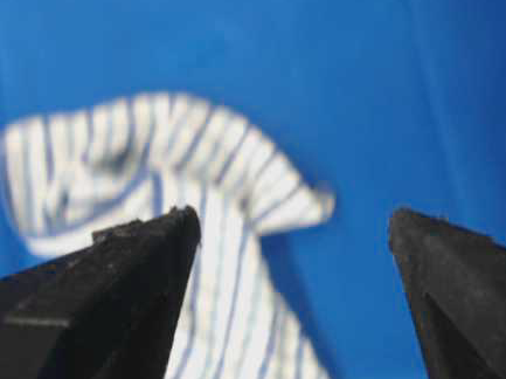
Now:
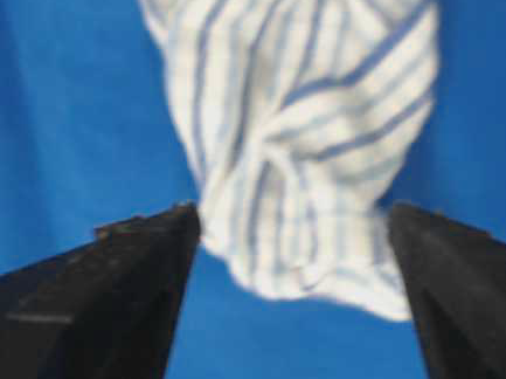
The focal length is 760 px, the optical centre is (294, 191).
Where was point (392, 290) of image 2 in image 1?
out of view
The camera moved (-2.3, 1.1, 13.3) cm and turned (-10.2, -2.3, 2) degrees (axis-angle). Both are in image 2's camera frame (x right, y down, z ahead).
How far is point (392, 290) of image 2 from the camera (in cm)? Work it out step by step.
In image 1: out of view, so can't triangulate
Depth ≈ 30.8 cm
